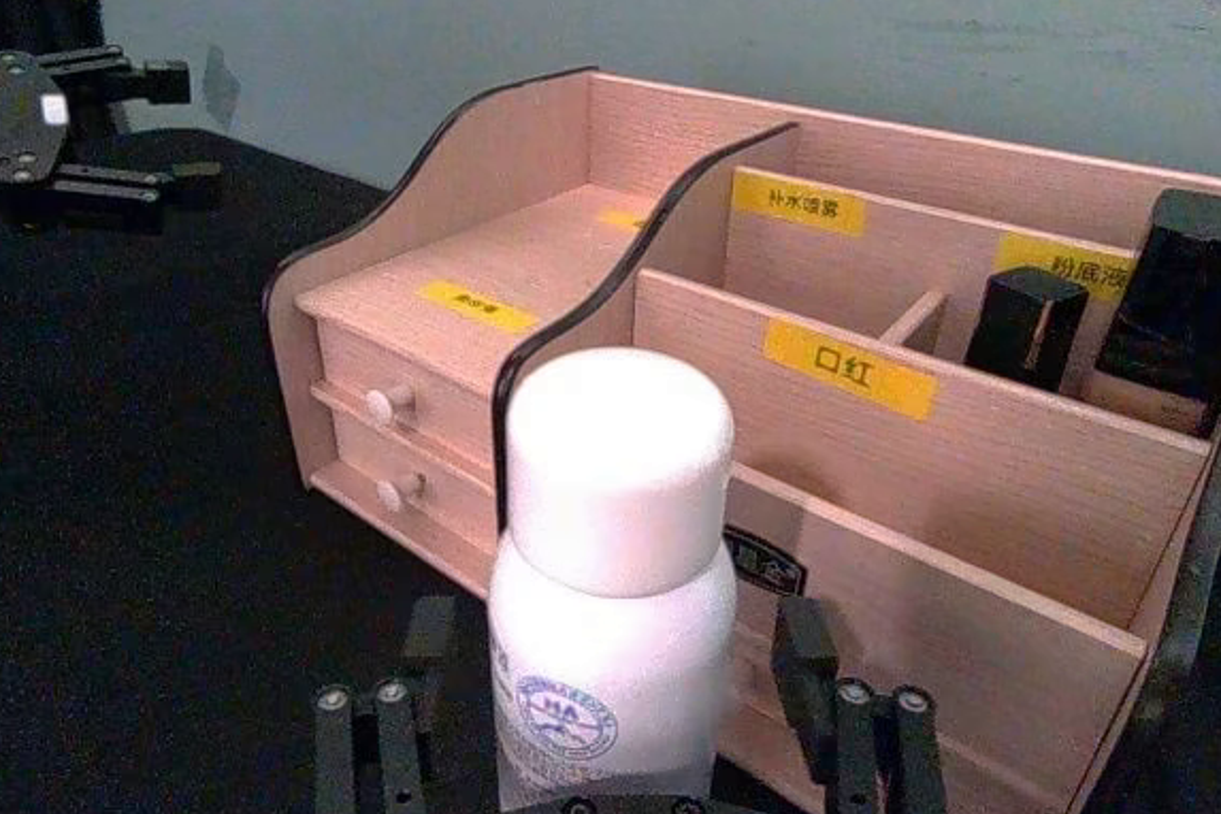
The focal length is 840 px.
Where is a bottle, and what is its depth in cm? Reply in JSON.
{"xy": [614, 595], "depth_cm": 12.8}
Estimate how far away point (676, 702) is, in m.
0.14
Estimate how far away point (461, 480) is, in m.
0.29
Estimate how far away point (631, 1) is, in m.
0.46
